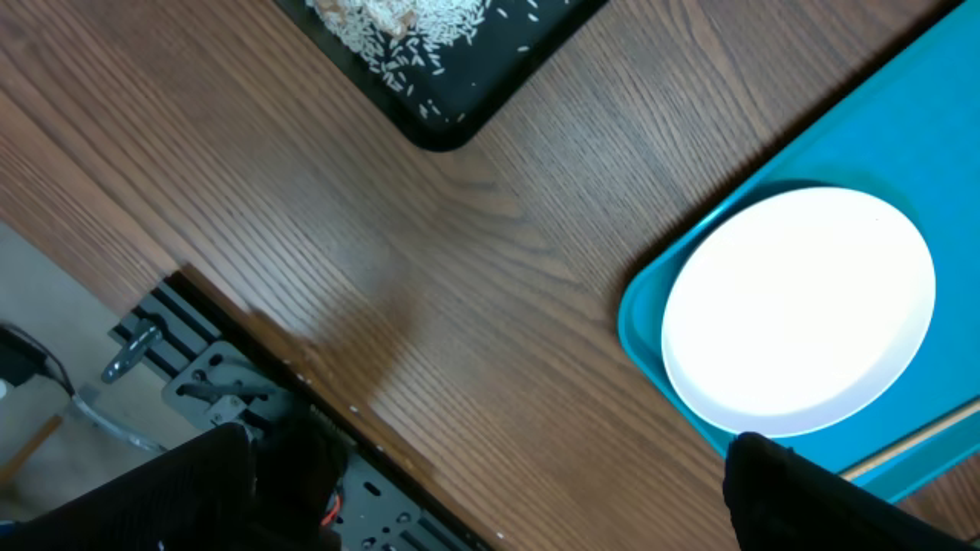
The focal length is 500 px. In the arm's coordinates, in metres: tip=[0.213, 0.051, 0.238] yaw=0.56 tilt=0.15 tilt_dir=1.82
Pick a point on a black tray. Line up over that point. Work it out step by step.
Black tray: at (487, 69)
Spot straight below the gripper: (474, 211)
Gap right in the picture ≈ 0.008 m
Gap up in the picture ≈ 0.088 m
Picture right, in the arm's axes = (cos(yaw), sin(yaw)) = (cos(0.56), sin(0.56)) = (0.847, 0.531)
Picture up, in the arm's axes = (-sin(yaw), cos(yaw)) = (-0.531, 0.847)
Move = gap right × picture right + gap up × picture up = 0.008 × (0.847, 0.531) + 0.088 × (-0.531, 0.847) = (-0.040, 0.079) m
Target = tip + move = (0.213, 0.051) + (-0.040, 0.079) = (0.173, 0.130) m
Length of the move = √((-0.040)² + 0.079²) = 0.089 m
Lined up before moving (within 0.02 m)? 0.089 ≥ 0.02, so no
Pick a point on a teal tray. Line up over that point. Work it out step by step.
Teal tray: at (890, 146)
Spot straight below the gripper: (474, 211)
Gap right in the picture ≈ 0.273 m
Gap up in the picture ≈ 0.047 m
Picture right, in the arm's axes = (cos(yaw), sin(yaw)) = (cos(0.56), sin(0.56)) = (0.847, 0.531)
Picture up, in the arm's axes = (-sin(yaw), cos(yaw)) = (-0.531, 0.847)
Move = gap right × picture right + gap up × picture up = 0.273 × (0.847, 0.531) + 0.047 × (-0.531, 0.847) = (0.206, 0.185) m
Target = tip + move = (0.213, 0.051) + (0.206, 0.185) = (0.419, 0.236) m
Length of the move = √(0.206² + 0.185²) = 0.277 m
Lined up before moving (within 0.02 m)? 0.277 ≥ 0.02, so no
